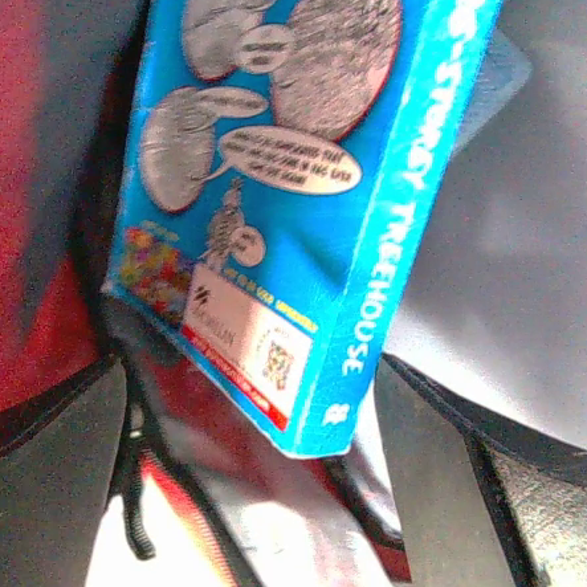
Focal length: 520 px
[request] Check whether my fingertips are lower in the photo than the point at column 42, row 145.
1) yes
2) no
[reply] 1)
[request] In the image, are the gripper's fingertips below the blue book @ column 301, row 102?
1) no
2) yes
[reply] 2)
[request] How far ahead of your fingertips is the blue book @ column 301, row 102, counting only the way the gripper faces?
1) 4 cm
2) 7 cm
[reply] 1)
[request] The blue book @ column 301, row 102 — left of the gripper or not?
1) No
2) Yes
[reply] 1)
